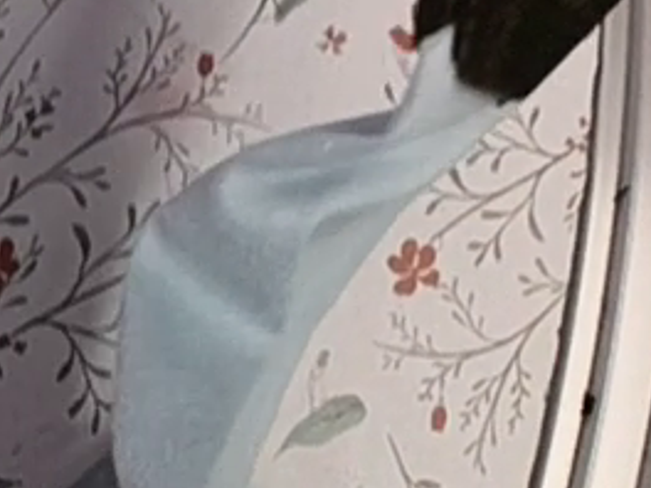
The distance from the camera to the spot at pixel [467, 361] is 27.2 cm.
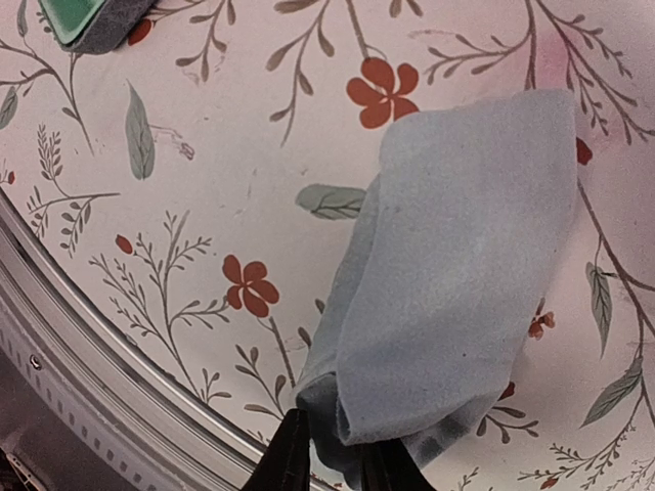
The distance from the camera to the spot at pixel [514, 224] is 7.2 cm.
